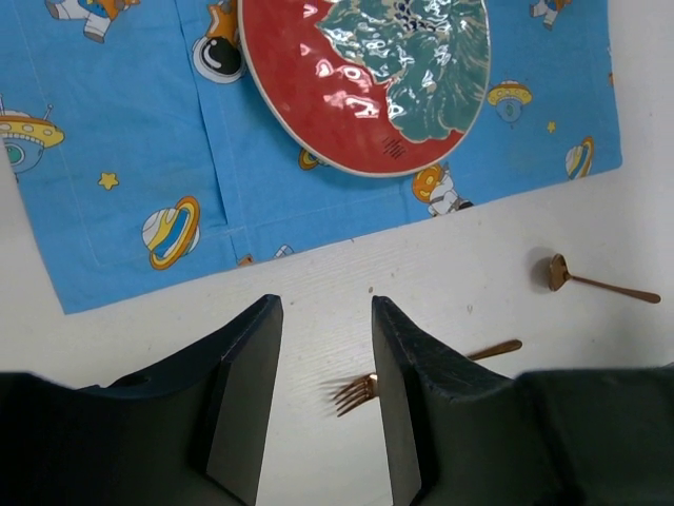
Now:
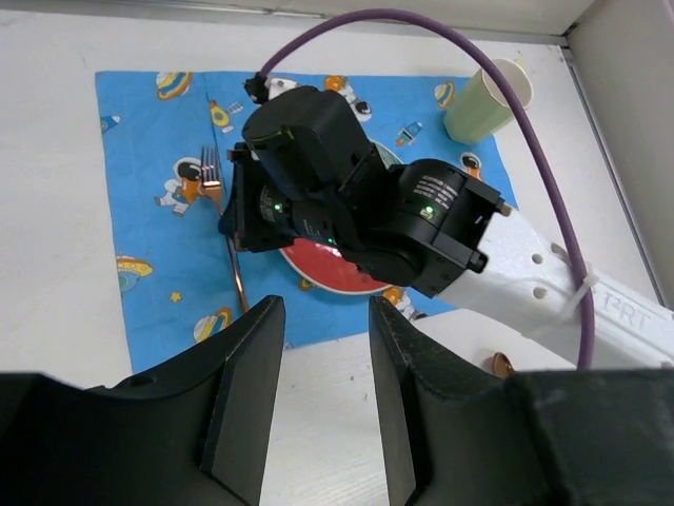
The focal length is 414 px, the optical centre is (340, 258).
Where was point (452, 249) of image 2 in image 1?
moved
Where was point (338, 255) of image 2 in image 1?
[357, 116]
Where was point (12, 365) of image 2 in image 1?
out of view
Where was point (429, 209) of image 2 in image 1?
moved
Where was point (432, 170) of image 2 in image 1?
moved
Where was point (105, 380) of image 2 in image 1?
[15, 306]
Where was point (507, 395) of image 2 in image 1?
on the gripper
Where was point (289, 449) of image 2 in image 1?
[288, 382]
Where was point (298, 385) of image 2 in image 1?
[299, 302]
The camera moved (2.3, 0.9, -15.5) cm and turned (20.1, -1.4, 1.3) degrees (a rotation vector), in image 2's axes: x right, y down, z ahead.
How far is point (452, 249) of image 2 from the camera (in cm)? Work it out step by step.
Same point in image 1: it moved, so can't triangulate
Estimated depth: about 24.9 cm
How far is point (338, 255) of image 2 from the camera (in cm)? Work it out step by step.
Same point in image 1: (357, 116)
Lens distortion: small
Corrected for the turn = (357, 116) rotated by (-20.1, 1.4, -1.3) degrees = (365, 266)
Shift in x = 365 - 338 = 27 px
Pixels from centre = 365 - 340 = 25 px
Depth = (focal length * move right - pixels from centre * move ahead) / shift = (414 * 2.3 - 25 * (-15.5)) / 27 = (952.2 - (-387.5)) / 27 = 1339.7 / 27 = 49.6 cm
